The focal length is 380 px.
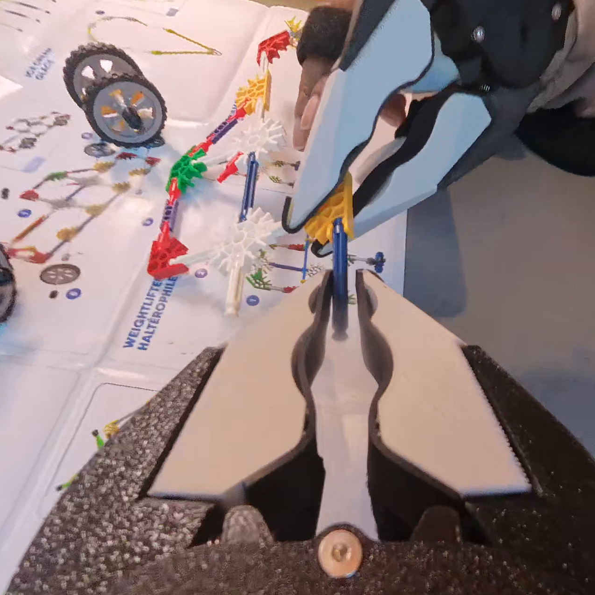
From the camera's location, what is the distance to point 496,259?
0.229 m

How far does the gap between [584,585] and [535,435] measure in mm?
26

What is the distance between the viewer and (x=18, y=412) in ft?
0.590

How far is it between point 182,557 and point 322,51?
19.7 cm

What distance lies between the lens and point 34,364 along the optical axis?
19.1 cm

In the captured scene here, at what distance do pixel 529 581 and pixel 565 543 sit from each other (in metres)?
0.012

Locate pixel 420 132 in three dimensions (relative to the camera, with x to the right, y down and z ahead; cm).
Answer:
(5.8, -7.5, 16.8)

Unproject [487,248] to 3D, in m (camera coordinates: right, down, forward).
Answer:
(0.127, -0.033, 0.234)

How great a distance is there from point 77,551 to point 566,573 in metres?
0.071

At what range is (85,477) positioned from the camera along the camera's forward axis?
7.3cm

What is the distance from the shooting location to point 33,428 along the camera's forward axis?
176 millimetres

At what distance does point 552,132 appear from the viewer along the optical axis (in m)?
0.280

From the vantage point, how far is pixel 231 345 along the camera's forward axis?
3.96 inches

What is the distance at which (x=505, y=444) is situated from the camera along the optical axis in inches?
2.58

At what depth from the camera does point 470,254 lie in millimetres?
231

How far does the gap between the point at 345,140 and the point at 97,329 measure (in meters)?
0.148

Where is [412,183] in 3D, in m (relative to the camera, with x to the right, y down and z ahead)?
(0.054, -0.052, 0.167)
